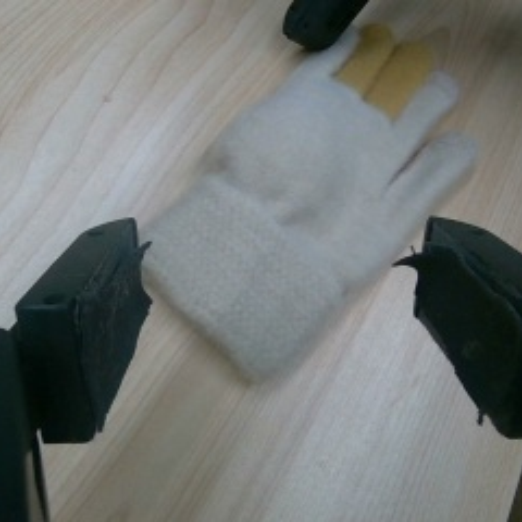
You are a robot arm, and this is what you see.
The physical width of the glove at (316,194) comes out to 0.090 m.
